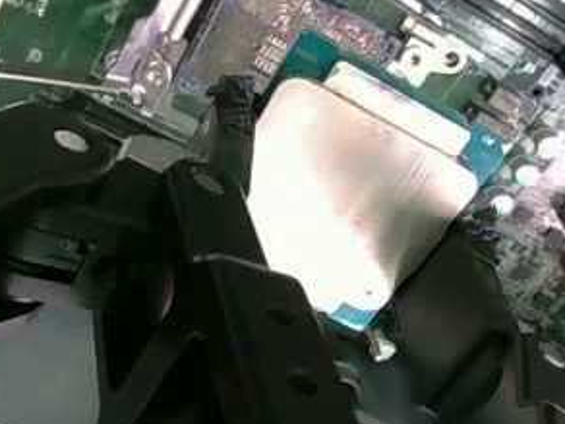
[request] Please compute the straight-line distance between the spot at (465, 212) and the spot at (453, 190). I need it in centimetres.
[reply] 0.9 centimetres.
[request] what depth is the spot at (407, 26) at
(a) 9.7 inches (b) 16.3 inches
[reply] a
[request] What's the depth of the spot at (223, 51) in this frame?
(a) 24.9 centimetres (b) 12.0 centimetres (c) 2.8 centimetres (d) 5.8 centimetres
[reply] a
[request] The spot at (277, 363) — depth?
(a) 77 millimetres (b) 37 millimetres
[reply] a
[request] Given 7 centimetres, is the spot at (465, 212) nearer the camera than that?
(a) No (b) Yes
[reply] a
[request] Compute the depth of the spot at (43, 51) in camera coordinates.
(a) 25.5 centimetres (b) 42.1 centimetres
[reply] a
